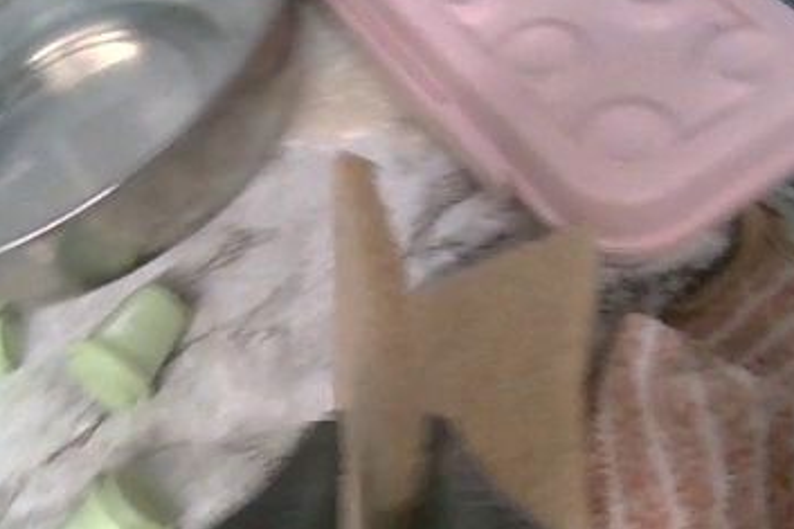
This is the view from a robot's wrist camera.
Given the gripper's current pointing direction, how far ahead of the fingertips is the striped cloth at pixel (772, 442)? Use millimetres.
38

gripper to the pink tray at pixel (572, 16): go left or go right?
right

how far do I still have to push forward to be even with the pink tray at pixel (572, 16)
Use millimetres.
205

